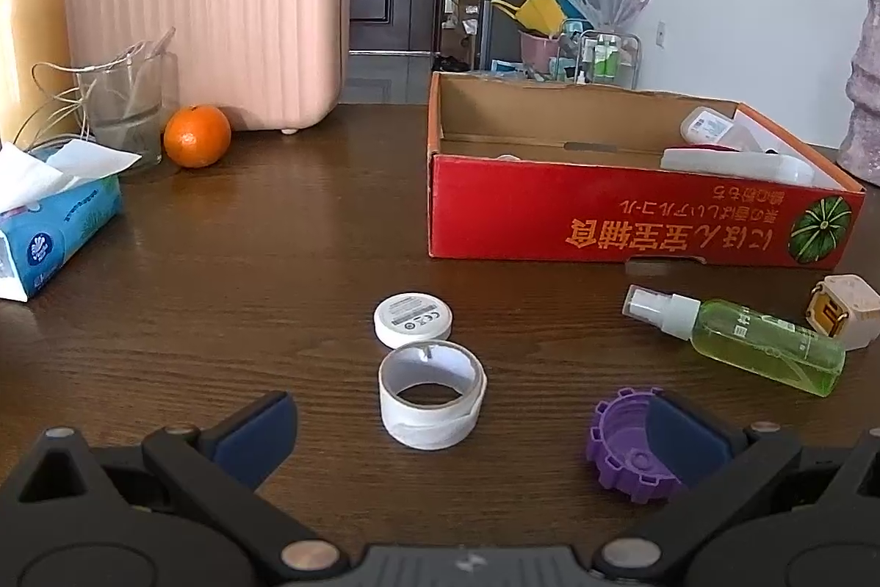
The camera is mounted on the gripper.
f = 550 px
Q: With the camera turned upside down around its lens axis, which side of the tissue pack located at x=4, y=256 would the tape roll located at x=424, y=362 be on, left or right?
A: Left
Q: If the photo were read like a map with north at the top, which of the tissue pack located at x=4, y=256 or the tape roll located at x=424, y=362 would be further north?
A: The tissue pack
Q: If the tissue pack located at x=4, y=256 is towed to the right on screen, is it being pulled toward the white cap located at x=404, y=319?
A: Yes
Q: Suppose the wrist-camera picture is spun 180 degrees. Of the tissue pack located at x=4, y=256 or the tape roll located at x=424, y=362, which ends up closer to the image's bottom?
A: The tissue pack
